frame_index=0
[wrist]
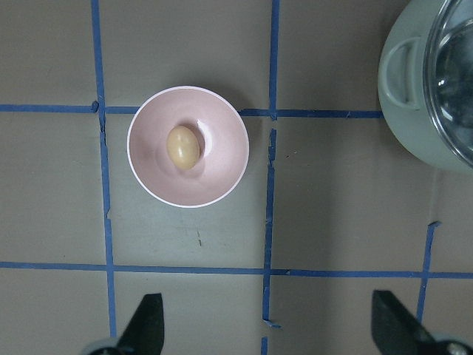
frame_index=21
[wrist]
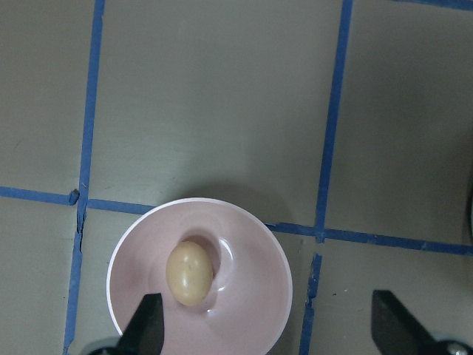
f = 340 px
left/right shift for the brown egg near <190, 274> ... 0.055 m left
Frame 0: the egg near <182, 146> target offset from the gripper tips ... 0.085 m left, then 0.068 m up, then 0.290 m forward
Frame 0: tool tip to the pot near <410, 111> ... 0.300 m
